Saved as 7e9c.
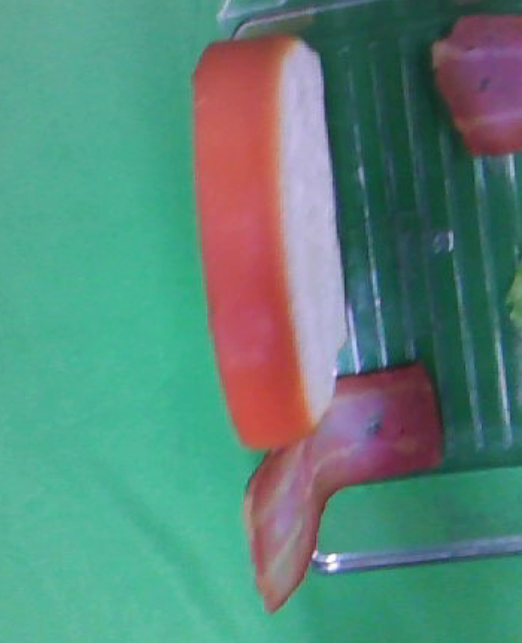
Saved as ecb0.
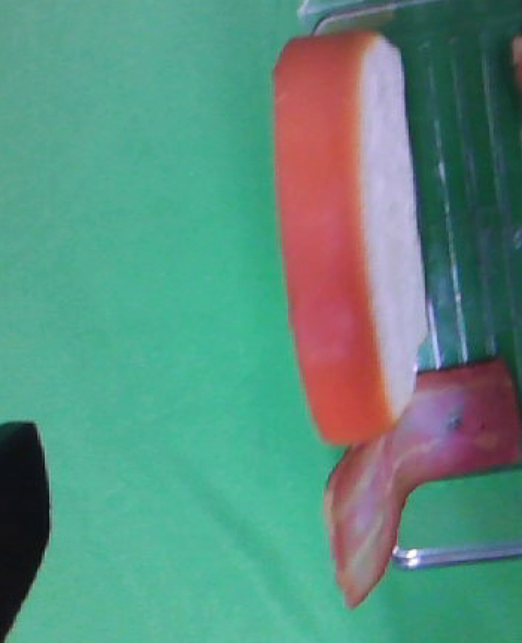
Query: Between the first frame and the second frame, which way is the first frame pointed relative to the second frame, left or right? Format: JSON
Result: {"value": "right"}
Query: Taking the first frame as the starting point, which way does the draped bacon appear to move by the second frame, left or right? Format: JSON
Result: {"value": "right"}
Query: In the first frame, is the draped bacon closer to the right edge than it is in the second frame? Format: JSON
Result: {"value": "no"}
